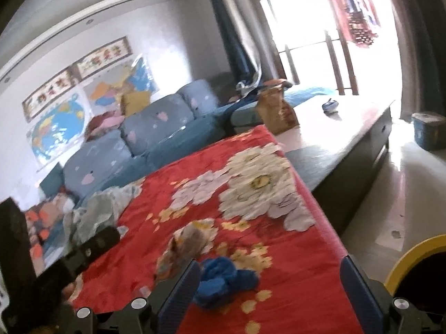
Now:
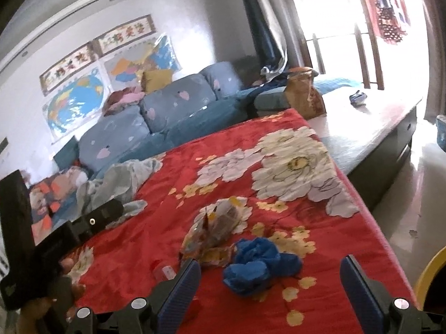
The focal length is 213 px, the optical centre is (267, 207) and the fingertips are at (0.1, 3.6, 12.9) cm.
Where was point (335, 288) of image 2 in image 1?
[289, 299]
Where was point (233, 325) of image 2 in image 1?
out of view
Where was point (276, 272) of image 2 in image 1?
[234, 287]
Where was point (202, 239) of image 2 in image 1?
[172, 260]
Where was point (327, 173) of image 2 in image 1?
[286, 189]
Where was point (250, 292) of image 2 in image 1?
[212, 306]
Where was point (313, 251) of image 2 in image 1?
[270, 266]
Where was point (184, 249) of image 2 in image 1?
[158, 270]
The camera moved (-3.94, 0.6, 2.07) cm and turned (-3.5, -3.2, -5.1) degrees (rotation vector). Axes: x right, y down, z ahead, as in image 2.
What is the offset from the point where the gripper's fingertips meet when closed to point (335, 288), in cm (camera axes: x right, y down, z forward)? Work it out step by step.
Match in image 1: (289, 299)
Lens distortion: too large to triangulate
Depth by eye: about 18.8 cm
Right of the camera: about 6.5 cm
Down from the camera: about 7.8 cm
Offset = (right, down, depth) - fingertips = (6.5, 7.8, 18.8) - (0.1, 3.6, 12.9) = (6.4, 4.2, 5.9) cm
Is that point where the fingertips would close? no
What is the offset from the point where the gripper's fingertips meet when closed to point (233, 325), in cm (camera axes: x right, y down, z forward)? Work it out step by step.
Match in image 1: out of view, so can't triangulate
Depth by eye: about 18.7 cm
Right of the camera: about -3.4 cm
Down from the camera: about 11.7 cm
Offset = (right, down, depth) - fingertips = (-3.4, 11.7, 18.7) - (0.1, 3.6, 12.9) = (-3.5, 8.1, 5.8) cm
Is that point where the fingertips would close? no
